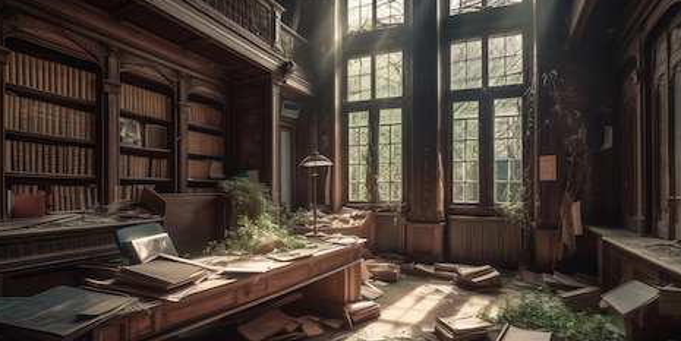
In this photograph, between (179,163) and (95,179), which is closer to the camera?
(95,179)

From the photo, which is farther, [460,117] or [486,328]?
[460,117]

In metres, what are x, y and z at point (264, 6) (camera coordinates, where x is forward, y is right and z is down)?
(5.86, -1.25, -2.67)

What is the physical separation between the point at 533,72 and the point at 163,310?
6442 mm

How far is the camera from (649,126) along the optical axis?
4379 millimetres

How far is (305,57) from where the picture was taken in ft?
24.8

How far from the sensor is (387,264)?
236 inches

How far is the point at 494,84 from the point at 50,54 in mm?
6713

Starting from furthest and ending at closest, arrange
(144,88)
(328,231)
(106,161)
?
1. (328,231)
2. (144,88)
3. (106,161)

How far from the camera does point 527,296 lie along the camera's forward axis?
4.41 metres

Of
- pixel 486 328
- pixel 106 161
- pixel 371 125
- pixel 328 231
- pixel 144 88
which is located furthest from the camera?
pixel 371 125

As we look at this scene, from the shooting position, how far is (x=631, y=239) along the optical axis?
4104 millimetres

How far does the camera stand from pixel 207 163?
19.3 ft

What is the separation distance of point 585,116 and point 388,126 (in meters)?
3.31

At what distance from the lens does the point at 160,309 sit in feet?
6.50

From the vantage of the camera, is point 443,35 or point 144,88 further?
point 443,35

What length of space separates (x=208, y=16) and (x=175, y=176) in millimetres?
2230

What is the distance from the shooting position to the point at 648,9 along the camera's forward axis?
165 inches

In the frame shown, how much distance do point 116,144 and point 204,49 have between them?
74.2 inches

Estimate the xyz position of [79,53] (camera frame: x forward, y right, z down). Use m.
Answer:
(3.97, -2.93, -1.31)

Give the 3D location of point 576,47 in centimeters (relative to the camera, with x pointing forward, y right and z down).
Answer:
(568, 365, -190)

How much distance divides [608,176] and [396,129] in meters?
3.57

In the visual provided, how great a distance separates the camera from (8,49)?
3.38 meters
